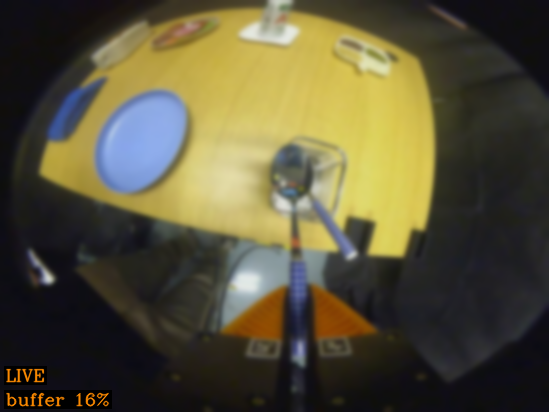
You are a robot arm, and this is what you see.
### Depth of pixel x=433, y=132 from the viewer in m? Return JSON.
{"answer_m": 0.333}

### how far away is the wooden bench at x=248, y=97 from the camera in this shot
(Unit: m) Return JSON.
{"answer_m": 0.297}

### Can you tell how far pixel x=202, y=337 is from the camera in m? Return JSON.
{"answer_m": 0.064}

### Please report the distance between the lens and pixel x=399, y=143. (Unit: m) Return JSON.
{"answer_m": 0.330}

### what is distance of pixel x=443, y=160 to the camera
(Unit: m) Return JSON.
{"answer_m": 0.389}

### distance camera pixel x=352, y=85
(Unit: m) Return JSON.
{"answer_m": 0.309}

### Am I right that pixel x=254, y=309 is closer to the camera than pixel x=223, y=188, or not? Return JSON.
{"answer": true}

